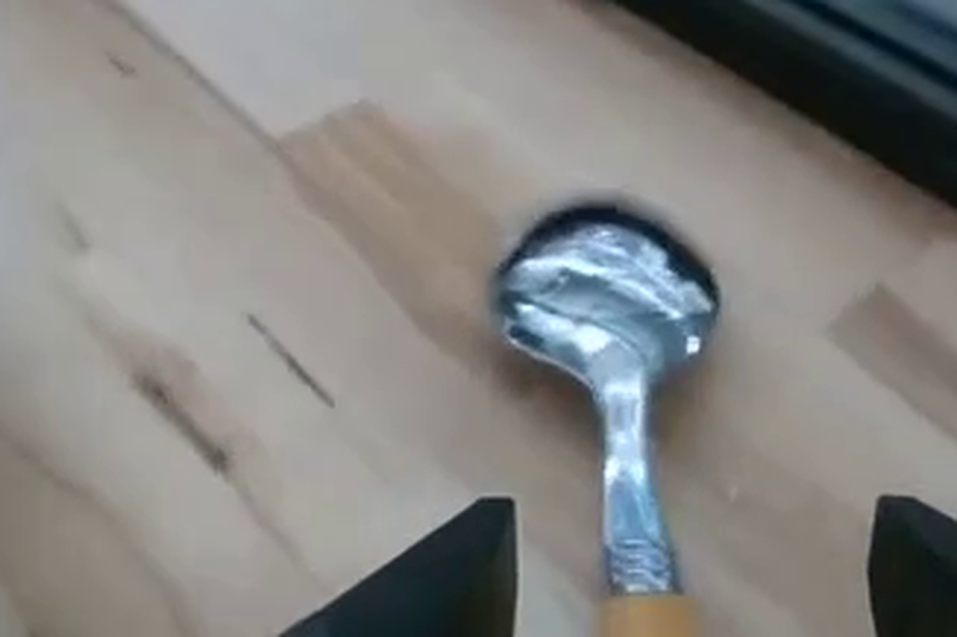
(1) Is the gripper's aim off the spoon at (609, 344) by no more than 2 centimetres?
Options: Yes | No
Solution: Yes
